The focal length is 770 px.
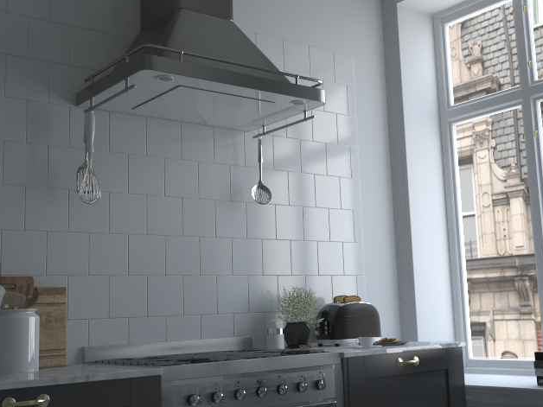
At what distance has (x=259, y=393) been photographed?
106 inches

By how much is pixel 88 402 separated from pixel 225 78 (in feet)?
4.05

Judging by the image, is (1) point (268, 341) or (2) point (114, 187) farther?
(1) point (268, 341)

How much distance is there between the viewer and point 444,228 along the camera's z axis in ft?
13.8

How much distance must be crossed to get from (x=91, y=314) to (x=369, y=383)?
1.12 m

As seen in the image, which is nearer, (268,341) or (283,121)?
(268,341)

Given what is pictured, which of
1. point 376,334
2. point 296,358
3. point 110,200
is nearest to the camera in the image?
point 296,358

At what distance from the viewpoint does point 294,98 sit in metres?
3.06

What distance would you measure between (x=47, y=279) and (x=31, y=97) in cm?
70

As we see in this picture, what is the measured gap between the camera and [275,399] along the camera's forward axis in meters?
2.74

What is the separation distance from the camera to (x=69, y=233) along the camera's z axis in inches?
118

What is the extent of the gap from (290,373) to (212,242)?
81 cm

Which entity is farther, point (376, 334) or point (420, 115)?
point (420, 115)

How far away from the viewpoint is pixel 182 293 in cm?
326

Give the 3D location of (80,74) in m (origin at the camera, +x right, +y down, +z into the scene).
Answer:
(-0.76, -0.52, 3.12)

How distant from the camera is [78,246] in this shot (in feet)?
9.91

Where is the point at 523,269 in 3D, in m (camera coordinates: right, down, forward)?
(1.29, 0.34, 3.85)

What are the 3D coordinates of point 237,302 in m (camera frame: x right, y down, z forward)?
(-0.15, 0.44, 3.42)

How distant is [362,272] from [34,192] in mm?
1708

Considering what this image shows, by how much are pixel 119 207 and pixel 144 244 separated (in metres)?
0.18

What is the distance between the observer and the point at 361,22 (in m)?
4.16

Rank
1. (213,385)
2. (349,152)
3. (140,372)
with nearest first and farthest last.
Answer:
(140,372) < (213,385) < (349,152)

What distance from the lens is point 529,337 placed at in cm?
380
